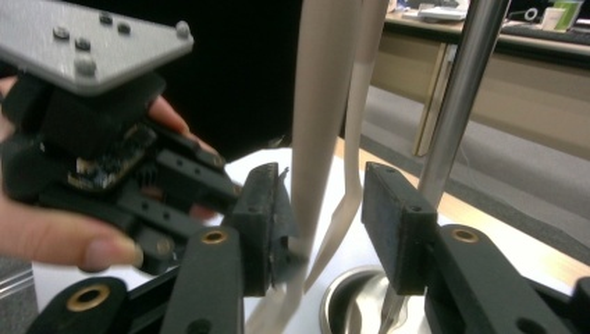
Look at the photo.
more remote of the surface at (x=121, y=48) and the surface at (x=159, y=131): the surface at (x=159, y=131)
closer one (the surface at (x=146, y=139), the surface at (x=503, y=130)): the surface at (x=146, y=139)
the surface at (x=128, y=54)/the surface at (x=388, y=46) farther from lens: the surface at (x=388, y=46)
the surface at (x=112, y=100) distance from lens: 117 mm
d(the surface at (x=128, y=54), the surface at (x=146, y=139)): 49 mm
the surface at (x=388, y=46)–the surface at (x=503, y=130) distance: 730 mm
